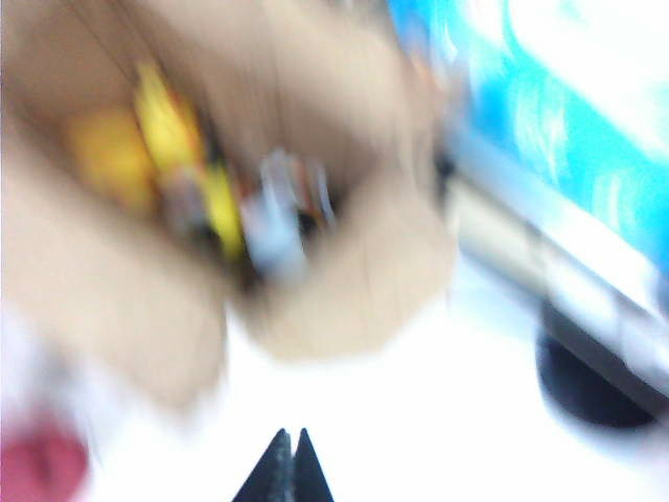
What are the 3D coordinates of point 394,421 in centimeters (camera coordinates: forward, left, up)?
(31.4, -3.6, -11.4)

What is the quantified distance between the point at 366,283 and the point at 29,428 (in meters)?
0.171

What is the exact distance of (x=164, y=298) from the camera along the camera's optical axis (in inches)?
7.46

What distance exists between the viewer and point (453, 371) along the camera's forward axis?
330 millimetres

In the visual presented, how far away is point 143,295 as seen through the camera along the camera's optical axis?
7.50 inches

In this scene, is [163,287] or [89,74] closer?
[163,287]

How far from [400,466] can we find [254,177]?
0.207 m

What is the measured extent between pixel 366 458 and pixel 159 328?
0.585 ft

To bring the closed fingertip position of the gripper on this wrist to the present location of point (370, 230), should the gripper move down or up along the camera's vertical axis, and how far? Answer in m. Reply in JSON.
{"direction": "up", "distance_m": 0.045}

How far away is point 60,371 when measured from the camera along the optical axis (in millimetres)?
290

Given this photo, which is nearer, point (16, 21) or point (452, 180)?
point (16, 21)

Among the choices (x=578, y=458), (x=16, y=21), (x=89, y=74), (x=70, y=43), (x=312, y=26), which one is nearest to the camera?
(x=312, y=26)

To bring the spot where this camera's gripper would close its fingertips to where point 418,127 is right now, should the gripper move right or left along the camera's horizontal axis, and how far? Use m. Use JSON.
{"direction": "right", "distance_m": 0.043}

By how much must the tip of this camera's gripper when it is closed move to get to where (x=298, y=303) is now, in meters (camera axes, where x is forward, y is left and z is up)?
(0.088, 0.007, 0.016)

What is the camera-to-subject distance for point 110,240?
193 millimetres

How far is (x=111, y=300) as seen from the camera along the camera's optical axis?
19.2 cm

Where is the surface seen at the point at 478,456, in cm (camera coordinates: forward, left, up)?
(31.7, -9.1, -13.7)

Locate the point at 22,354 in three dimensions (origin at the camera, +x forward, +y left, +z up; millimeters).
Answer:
(289, 193, -63)

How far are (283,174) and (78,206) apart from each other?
0.395 ft

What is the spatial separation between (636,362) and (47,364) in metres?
0.378

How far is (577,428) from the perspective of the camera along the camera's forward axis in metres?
0.333

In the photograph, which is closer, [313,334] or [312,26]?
[313,334]

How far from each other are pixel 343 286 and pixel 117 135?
19.4cm

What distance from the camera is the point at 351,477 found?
0.301 meters

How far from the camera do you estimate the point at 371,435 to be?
0.309 meters

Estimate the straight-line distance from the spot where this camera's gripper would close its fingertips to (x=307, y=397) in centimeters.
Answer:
22.2

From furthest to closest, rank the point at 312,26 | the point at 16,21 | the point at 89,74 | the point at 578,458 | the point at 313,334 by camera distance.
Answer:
the point at 578,458 → the point at 89,74 → the point at 16,21 → the point at 312,26 → the point at 313,334
